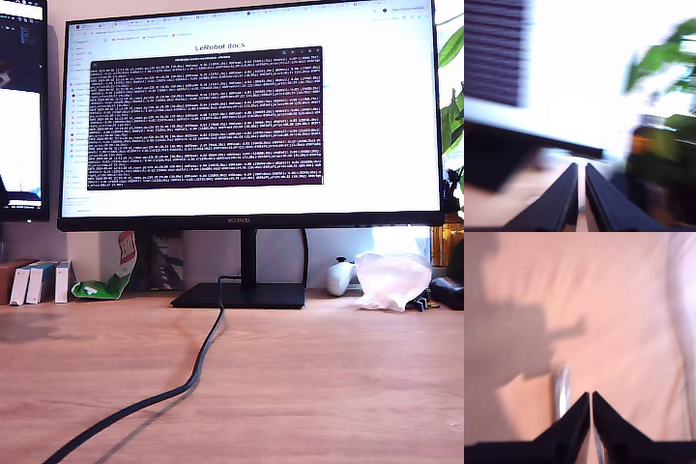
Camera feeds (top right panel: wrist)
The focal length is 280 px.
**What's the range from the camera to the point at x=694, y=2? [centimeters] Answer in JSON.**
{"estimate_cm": 47.0}

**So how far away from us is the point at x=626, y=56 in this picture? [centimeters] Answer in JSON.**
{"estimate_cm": 39.6}

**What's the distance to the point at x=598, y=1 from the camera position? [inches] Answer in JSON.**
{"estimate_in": 15.0}

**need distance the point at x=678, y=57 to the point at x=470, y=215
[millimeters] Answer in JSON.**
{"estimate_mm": 432}

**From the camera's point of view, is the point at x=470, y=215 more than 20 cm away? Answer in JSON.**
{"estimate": true}

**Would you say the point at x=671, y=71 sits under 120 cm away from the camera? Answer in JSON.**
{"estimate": true}

